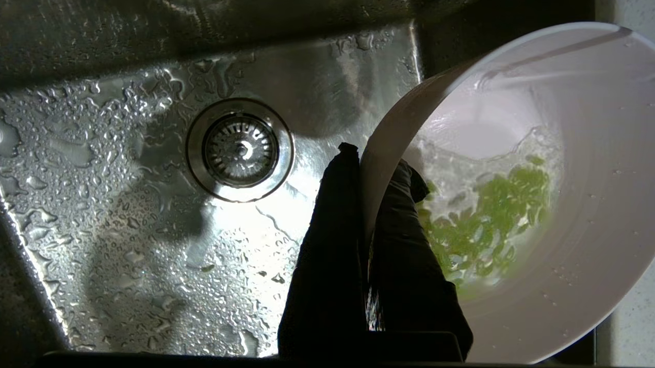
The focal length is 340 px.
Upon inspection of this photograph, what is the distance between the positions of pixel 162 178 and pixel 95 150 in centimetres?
6.5

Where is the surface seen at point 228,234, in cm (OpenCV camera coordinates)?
(-11.6, 5.9, 38.9)

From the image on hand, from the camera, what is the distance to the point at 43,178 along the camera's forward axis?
0.322 metres

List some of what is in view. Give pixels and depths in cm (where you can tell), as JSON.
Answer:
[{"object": "bowl", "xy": [590, 152]}, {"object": "sink drain", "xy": [240, 149], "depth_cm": 37.4}]

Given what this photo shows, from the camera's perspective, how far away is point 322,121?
38.9 cm

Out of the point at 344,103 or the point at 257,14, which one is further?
the point at 344,103

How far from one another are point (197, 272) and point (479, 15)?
1.287ft

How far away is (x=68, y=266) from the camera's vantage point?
0.347 meters

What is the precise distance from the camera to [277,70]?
1.192 feet

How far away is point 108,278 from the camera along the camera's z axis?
14.18 inches

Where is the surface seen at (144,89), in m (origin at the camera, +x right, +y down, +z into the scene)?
(-0.180, -0.093, 0.330)

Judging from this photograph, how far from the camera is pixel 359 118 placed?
399 millimetres

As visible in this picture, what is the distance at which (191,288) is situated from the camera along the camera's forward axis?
15.36 inches

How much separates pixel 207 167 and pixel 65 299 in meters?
0.203

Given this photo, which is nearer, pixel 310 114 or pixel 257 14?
pixel 257 14

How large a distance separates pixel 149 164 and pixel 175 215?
0.201ft

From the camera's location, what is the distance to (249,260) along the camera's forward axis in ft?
1.320
